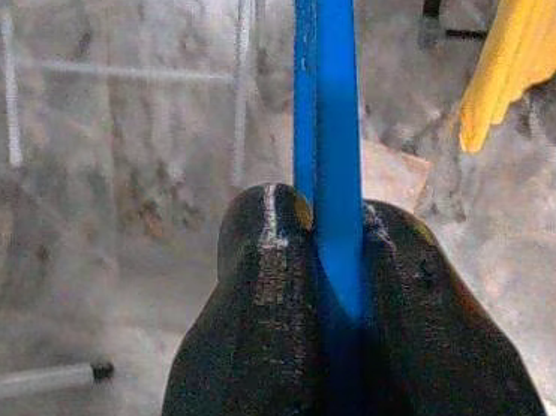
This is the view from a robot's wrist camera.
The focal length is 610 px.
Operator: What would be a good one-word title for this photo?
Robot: Grasp
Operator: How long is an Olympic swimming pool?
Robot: 50 metres
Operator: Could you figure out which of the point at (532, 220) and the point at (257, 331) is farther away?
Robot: the point at (532, 220)
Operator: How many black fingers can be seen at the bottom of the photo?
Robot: Two black fingers
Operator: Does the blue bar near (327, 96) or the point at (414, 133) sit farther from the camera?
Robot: the point at (414, 133)
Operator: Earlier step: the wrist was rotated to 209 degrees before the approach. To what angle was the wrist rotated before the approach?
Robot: The wrist was rotated to 209 degrees.
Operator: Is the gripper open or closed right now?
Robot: The gripper is closed on something blue.
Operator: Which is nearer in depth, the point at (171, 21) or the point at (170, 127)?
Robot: the point at (170, 127)
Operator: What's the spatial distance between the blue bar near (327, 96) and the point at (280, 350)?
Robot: approx. 36 mm
